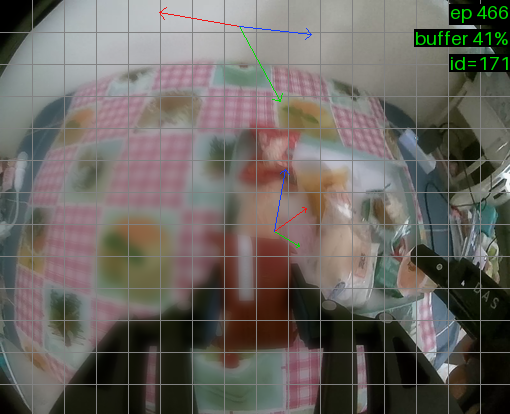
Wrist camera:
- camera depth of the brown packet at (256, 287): 0.097 m
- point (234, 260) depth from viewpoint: 0.101 m
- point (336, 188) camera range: 0.207 m
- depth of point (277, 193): 0.199 m
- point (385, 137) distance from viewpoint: 0.333 m
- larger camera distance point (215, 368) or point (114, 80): point (114, 80)
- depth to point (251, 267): 0.101 m
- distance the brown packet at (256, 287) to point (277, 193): 0.121 m
